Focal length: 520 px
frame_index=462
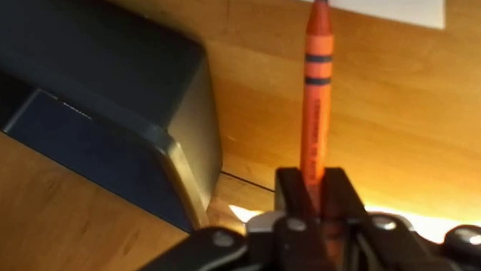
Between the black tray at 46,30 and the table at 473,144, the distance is 166 mm.
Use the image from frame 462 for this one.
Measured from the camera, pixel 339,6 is 155 mm away.
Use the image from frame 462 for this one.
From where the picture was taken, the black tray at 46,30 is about 205 mm away.
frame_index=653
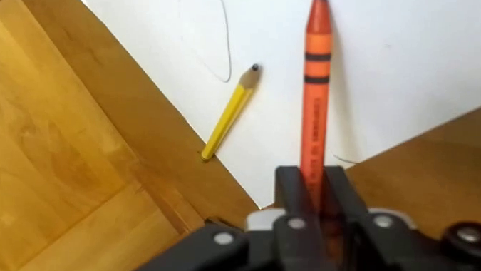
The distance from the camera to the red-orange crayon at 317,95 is 151 mm.
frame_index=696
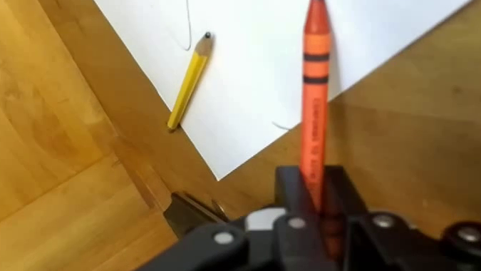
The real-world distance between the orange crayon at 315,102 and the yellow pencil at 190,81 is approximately 136 mm.
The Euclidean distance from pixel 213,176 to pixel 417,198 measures 224 mm.
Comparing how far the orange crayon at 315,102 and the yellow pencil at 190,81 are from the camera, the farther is the yellow pencil.
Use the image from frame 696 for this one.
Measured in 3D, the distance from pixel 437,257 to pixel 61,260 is 642 mm.
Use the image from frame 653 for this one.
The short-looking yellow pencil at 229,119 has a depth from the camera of 270 mm.
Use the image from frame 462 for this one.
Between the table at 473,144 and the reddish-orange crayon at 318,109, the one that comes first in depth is the reddish-orange crayon.
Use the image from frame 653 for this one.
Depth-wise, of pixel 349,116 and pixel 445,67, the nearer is pixel 445,67.
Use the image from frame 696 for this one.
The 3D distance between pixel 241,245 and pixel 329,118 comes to 81 mm.
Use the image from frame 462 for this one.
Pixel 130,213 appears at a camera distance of 442 mm.
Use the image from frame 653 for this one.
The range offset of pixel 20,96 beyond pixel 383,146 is 433 mm.
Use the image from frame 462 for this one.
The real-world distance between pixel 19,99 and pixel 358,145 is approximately 245 mm.
